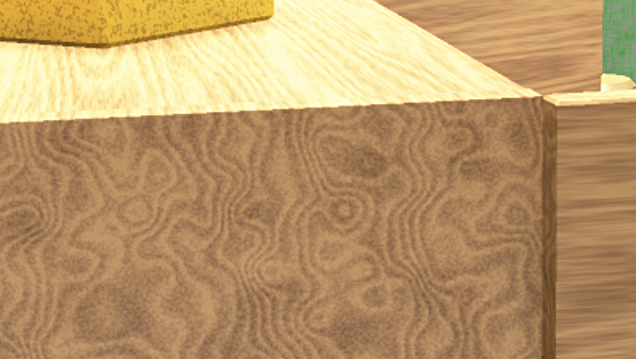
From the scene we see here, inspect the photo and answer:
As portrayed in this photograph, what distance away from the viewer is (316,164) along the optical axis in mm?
421

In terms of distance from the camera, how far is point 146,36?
564mm

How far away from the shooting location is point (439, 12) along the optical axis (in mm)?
787

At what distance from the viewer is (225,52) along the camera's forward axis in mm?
534

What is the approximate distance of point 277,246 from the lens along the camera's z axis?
1.393 feet

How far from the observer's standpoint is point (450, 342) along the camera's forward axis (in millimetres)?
436
